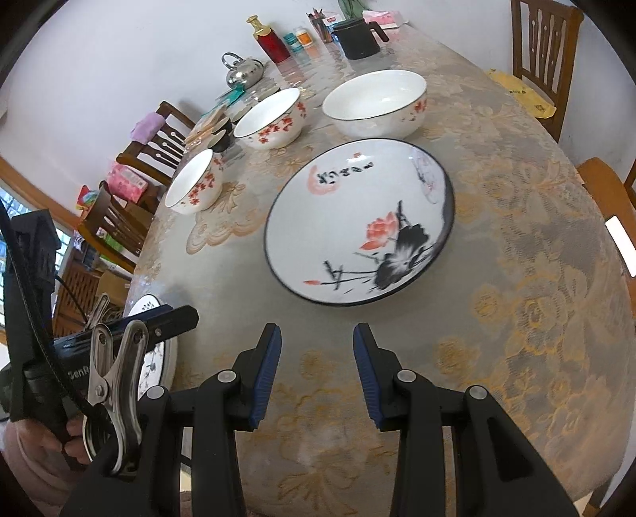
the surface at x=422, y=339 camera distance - 17 cm
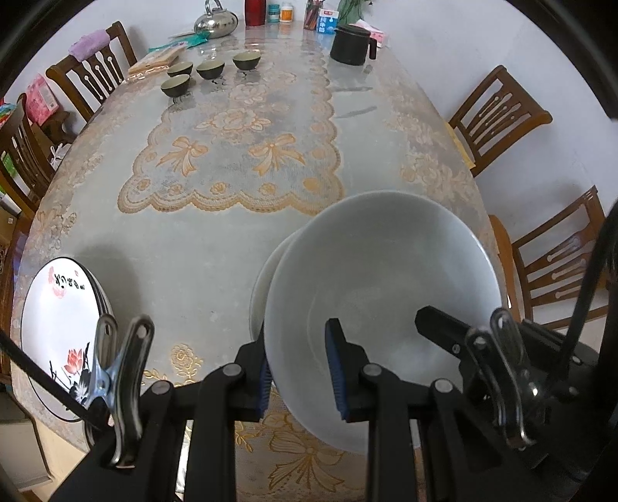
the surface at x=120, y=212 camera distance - 24 cm
